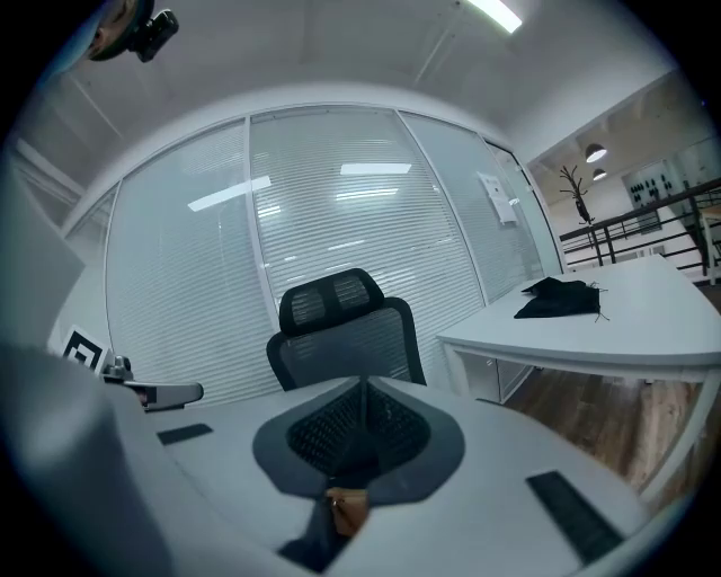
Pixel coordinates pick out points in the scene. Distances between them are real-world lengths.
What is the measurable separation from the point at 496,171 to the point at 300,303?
6.881 feet

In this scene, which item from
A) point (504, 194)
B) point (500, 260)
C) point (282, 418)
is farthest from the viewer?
point (504, 194)

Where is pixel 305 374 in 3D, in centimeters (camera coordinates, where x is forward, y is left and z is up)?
(52.7, 19.1, -27.8)

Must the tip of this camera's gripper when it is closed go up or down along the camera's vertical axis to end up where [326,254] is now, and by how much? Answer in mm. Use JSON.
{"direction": "up", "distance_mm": 218}

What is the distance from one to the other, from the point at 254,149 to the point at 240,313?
897 millimetres

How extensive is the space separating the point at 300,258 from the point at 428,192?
84.9cm

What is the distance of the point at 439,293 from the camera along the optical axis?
837 mm

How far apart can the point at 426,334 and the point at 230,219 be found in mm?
1075

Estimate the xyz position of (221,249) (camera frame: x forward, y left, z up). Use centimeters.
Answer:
(61.2, 61.9, 18.7)

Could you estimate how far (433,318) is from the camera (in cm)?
80.9

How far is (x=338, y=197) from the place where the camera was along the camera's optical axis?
768 millimetres

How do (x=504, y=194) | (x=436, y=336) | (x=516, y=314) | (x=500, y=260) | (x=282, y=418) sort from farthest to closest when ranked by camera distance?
1. (x=504, y=194)
2. (x=500, y=260)
3. (x=436, y=336)
4. (x=516, y=314)
5. (x=282, y=418)

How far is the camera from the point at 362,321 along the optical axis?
598mm

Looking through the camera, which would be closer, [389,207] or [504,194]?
[389,207]

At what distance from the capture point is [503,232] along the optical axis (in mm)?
1073

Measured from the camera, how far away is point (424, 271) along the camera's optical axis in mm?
830

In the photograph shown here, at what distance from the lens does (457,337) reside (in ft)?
2.114

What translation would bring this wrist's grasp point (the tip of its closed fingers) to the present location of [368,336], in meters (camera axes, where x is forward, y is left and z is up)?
(0.475, -0.029, -0.101)

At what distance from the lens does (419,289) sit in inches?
31.91

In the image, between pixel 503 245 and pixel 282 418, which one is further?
pixel 503 245

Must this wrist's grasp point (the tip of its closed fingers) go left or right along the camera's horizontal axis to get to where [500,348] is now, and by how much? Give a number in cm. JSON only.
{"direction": "right", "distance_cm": 45.1}

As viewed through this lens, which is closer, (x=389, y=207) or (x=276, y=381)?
(x=276, y=381)

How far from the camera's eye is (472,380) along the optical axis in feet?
2.709

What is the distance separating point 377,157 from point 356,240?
600 mm

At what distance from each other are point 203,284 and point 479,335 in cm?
115.3

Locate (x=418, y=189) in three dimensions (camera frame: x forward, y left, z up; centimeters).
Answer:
(90.1, -33.3, 61.0)

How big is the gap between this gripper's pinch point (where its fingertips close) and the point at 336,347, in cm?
48.5
